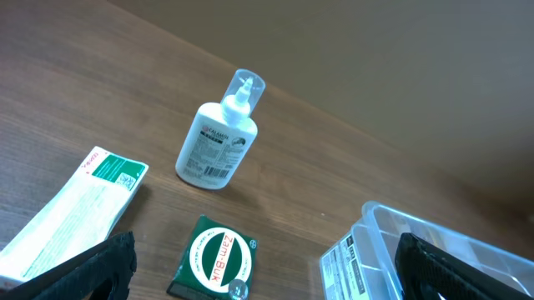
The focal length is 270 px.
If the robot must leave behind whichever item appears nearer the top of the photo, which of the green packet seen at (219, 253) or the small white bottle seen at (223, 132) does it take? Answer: the green packet
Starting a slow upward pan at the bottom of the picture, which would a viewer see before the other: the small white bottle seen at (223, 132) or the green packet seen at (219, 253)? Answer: the green packet
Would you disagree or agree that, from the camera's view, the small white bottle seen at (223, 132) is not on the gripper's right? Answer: agree
